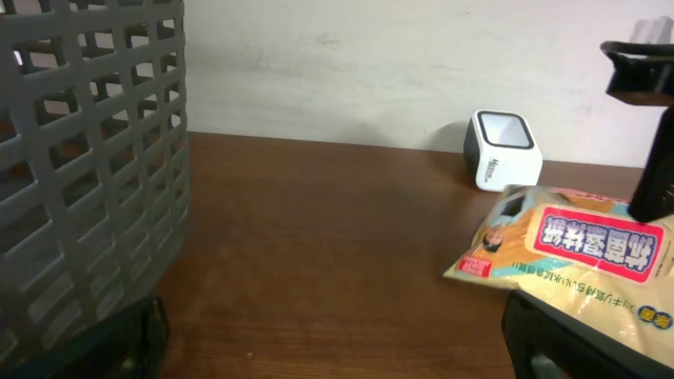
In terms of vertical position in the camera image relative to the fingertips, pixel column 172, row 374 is further down.
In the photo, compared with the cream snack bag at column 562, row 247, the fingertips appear lower.
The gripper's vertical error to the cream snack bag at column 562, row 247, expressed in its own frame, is 9.6 centimeters down.
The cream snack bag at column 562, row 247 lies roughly 26.6 centimeters from the fingertips.
